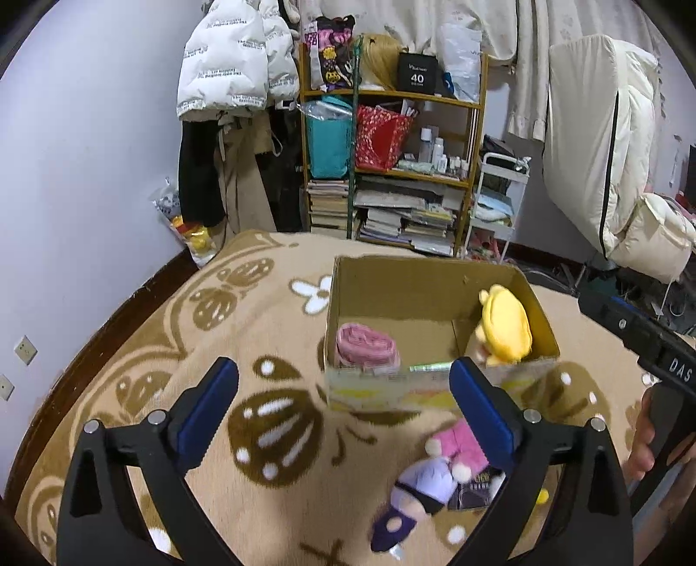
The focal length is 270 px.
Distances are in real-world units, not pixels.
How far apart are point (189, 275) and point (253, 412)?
3.853 feet

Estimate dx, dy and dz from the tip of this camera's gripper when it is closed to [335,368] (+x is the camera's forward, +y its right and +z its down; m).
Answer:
(0.074, -0.007, 0.032)

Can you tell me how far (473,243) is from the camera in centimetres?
116.9

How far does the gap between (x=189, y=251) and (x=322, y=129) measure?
864 mm

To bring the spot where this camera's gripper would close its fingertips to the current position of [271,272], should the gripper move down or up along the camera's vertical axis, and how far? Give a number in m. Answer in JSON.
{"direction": "up", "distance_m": 0.057}

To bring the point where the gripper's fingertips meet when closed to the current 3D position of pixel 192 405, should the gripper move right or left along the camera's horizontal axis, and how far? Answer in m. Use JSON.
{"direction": "left", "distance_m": 0.049}

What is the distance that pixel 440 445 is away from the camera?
20.2cm

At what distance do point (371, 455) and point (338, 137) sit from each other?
3.158ft

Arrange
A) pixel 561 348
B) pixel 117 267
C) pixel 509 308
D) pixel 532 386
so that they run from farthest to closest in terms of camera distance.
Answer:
1. pixel 117 267
2. pixel 561 348
3. pixel 532 386
4. pixel 509 308

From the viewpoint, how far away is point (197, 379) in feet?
0.950

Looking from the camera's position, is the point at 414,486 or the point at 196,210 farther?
the point at 196,210

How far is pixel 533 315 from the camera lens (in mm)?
260

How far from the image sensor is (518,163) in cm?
75.6

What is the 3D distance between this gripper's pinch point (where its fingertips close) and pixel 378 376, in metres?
0.093

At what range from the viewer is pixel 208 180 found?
888 mm

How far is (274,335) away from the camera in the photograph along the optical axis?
1.151 ft

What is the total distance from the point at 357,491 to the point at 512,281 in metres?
0.317

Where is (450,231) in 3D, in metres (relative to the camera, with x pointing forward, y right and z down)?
(1.114, 0.469, -0.233)

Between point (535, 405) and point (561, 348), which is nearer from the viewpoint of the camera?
point (535, 405)

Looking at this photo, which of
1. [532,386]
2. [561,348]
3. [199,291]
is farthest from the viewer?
[199,291]

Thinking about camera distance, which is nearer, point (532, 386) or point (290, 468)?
point (290, 468)

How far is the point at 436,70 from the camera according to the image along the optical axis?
27.61 inches

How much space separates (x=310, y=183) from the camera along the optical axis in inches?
40.88

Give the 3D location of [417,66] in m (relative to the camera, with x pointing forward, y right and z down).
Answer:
(0.695, 0.260, -0.776)

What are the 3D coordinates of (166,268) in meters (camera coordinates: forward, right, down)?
(1.078, -0.847, -0.076)

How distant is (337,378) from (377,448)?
0.110 meters

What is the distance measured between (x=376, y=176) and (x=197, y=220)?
2.504 ft
